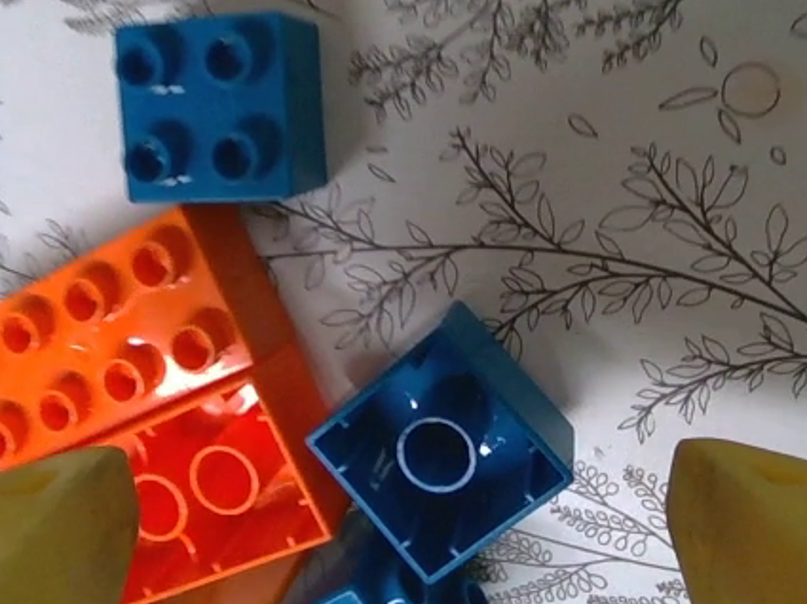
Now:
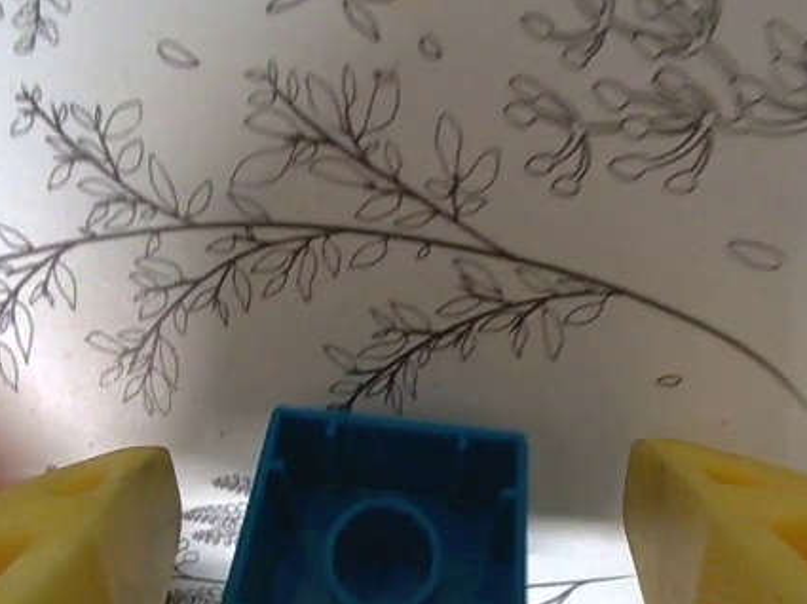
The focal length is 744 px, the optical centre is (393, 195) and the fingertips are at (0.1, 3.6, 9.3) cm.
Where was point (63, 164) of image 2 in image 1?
[473, 188]
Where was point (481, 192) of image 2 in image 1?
[793, 267]
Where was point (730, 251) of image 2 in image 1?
out of view
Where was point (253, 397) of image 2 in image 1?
[575, 388]
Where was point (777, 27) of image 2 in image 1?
out of view
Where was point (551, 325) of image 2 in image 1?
out of view
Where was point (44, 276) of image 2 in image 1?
[434, 267]
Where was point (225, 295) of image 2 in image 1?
[573, 306]
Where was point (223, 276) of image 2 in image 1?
[575, 292]
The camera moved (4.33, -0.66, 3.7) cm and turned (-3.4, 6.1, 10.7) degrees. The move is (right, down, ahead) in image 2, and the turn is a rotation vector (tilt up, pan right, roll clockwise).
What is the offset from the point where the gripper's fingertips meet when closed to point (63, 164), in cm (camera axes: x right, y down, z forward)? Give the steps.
Match in image 1: (473, 188)
Lens distortion: small
Without the rotation = (473, 188) rotated by (3.4, -6.1, -10.7) degrees = (387, 137)
Shift in x = 387 − 63 = 324 px
Pixels from centre = 387 − 393 = -6 px
Depth = (focal length × move right − pixels from centre × move ahead) ÷ shift = (744 × 4.33 − (-6) × 3.7) ÷ 324 = (3221.52 − (-22.2)) ÷ 324 = 3243.72 ÷ 324 = 10.0 cm
Right of the camera = (x − centre x) × depth ÷ focal length = (63 − 393) × 10.0 ÷ 744 = -4.4 cm
Down from the camera = (y − centre y) × depth ÷ focal length = (164 − 195) × 10.0 ÷ 744 = -0.4 cm
Offset = (right, down, depth) − fingertips = (-4.4, -0.4, 10.0) − (0.1, 3.6, 9.3) = (-4.5, -4.0, 0.7) cm
Between the fingers? no
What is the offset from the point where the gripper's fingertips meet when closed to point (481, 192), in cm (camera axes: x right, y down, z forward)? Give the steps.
Match in image 1: (793, 267)
Lens distortion: small
Without the rotation = (793, 267) rotated by (3.4, -6.1, -10.7) degrees = (698, 156)
Shift in x = 698 − 481 = 217 px
Pixels from centre = 698 − 393 = 305 px
Depth = (focal length × move right − pixels from centre × move ahead) ÷ shift = (744 × 4.33 − 305 × 3.7) ÷ 217 = (3221.52 − 1128.5) ÷ 217 = 2093.02 ÷ 217 = 9.6 cm
Right of the camera = (x − centre x) × depth ÷ focal length = (481 − 393) × 9.6 ÷ 744 = 1.1 cm
Down from the camera = (y − centre y) × depth ÷ focal length = (192 − 195) × 9.6 ÷ 744 = 0.0 cm
Offset = (right, down, depth) − fingertips = (1.1, 0.0, 9.6) − (0.1, 3.6, 9.3) = (1.0, -3.6, 0.3) cm
Between the fingers? no
